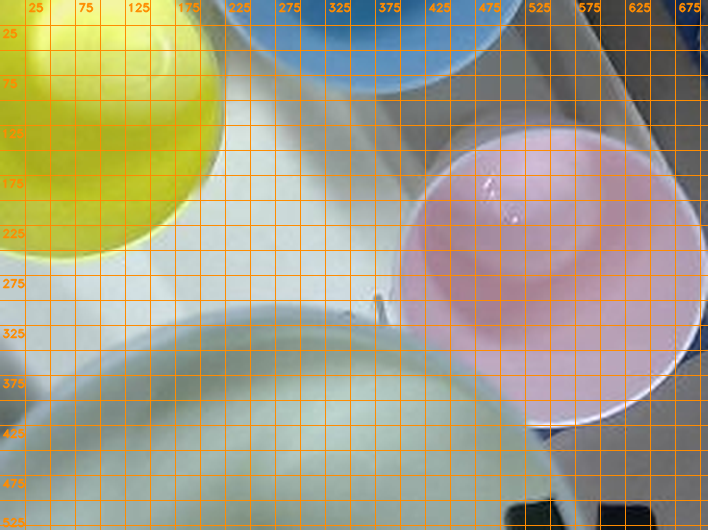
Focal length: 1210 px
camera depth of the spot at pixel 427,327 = 30.5 cm
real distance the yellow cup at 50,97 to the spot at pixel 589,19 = 15.9 cm
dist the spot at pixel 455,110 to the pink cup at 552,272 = 5.7 cm
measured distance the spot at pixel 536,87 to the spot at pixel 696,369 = 10.8 cm
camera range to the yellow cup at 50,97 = 35.8 cm
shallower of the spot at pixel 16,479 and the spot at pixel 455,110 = the spot at pixel 16,479
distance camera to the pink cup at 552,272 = 36.1 cm
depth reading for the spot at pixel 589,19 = 35.4 cm
